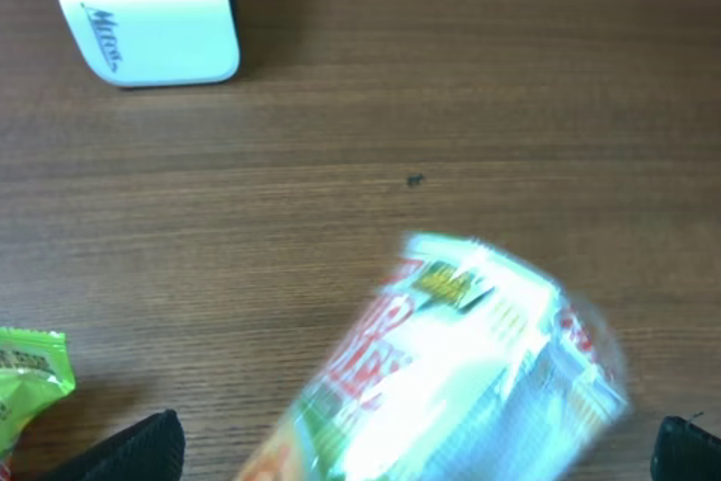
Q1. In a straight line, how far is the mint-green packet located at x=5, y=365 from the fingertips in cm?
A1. 17.2

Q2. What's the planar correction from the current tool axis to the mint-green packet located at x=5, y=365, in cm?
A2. 15.1 to the left, 3.8 down

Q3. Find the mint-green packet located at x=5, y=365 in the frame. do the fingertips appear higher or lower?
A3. lower

